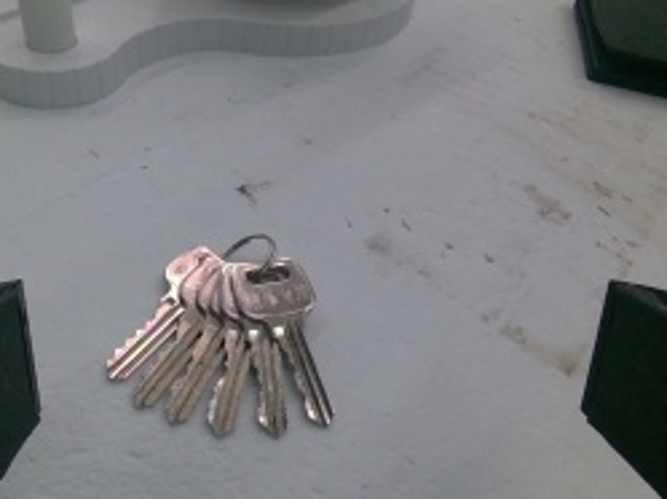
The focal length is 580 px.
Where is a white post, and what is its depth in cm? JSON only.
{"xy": [54, 33], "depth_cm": 22.7}
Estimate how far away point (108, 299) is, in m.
0.171
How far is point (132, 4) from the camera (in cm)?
26.3
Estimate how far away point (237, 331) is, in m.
0.169
